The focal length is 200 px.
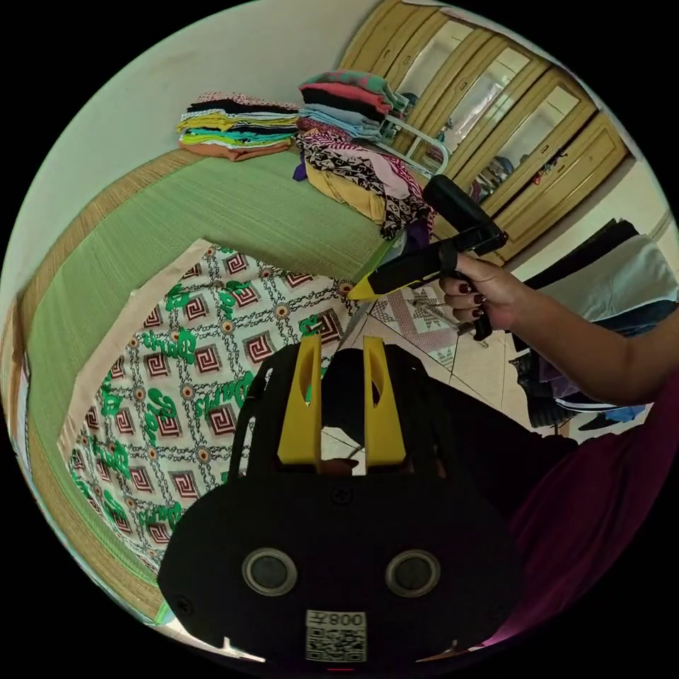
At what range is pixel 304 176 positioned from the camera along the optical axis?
40.9 cm

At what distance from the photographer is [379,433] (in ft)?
0.229

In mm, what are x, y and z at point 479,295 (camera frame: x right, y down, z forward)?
(144, -51, 178)

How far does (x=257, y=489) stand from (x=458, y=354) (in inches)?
63.68

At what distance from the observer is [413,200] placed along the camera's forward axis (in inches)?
16.56

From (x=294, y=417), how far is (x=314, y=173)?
57.3cm

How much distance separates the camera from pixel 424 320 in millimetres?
1368

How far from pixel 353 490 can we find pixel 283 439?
0.105ft

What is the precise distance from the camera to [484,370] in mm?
1432

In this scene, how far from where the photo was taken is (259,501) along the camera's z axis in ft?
0.142

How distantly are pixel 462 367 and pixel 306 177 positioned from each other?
4.966 feet

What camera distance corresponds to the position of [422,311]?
1392 mm

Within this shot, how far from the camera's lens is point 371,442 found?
67 mm

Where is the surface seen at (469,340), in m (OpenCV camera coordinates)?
(1.058, -0.028, 1.462)

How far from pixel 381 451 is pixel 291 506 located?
0.036m

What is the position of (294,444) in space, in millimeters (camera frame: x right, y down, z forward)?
(-18, 37, 65)

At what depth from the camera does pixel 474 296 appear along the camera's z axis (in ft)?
0.589

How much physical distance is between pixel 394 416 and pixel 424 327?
4.604 feet
